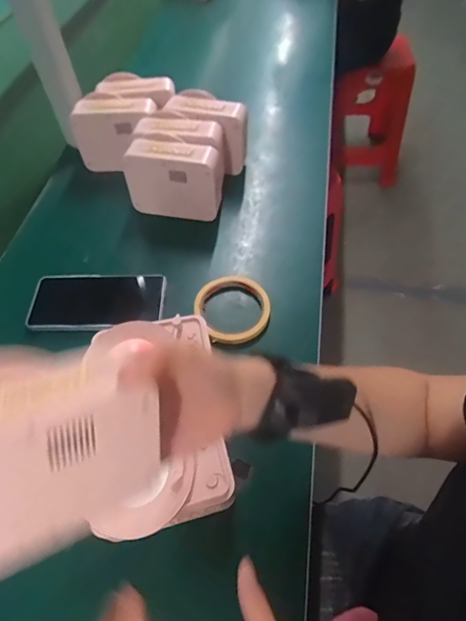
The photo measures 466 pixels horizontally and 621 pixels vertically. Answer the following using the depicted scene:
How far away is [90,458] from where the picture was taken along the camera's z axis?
21.7 cm

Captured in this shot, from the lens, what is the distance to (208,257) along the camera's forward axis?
1.864 feet

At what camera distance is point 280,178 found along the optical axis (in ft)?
2.086

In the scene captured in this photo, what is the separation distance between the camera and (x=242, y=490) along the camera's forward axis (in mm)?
386

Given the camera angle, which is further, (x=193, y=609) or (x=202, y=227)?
(x=202, y=227)

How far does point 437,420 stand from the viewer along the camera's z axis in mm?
346

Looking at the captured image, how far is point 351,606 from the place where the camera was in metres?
0.425

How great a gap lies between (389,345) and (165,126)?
1201 millimetres

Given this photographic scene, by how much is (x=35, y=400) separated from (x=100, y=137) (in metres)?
0.515

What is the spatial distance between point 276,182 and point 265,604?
1.786ft

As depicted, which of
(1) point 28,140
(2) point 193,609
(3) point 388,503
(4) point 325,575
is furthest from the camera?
(1) point 28,140

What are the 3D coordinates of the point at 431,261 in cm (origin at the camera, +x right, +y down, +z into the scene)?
(77.2, -19.0, 153.9)

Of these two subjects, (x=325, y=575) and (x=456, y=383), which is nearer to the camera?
(x=456, y=383)

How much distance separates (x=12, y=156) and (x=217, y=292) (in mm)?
465

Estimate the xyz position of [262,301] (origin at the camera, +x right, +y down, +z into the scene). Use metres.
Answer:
(0.037, -0.011, 0.501)

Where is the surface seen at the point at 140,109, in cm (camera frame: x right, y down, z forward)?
(-13.9, -30.4, 59.8)

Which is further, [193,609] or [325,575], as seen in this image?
[325,575]

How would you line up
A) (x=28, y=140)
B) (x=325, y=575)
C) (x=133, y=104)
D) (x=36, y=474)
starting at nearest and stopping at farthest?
(x=36, y=474) → (x=325, y=575) → (x=133, y=104) → (x=28, y=140)

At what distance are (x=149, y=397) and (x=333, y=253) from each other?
113.1 centimetres

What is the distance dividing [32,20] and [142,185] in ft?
0.826

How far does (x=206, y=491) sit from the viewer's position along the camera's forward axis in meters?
0.345

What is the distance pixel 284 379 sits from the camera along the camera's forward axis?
0.887 feet

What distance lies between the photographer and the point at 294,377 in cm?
27.4
